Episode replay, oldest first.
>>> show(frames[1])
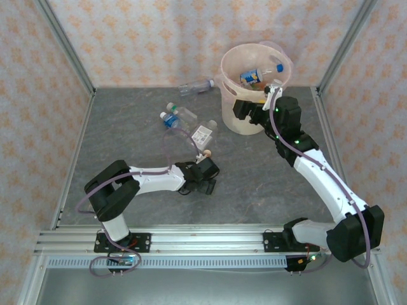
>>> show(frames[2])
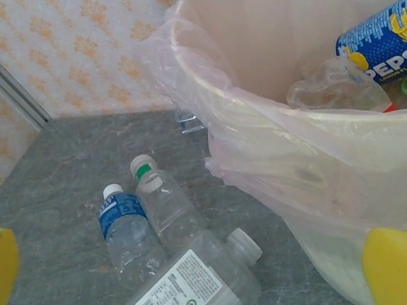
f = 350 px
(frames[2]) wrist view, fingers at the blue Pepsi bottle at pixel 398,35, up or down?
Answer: up
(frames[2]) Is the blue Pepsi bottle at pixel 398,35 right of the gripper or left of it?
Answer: right
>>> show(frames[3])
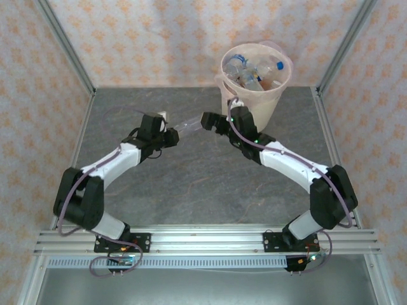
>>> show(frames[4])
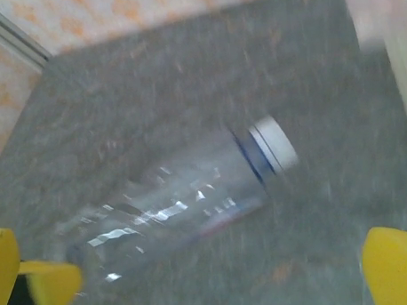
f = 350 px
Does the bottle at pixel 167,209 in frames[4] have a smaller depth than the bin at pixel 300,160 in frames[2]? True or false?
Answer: false
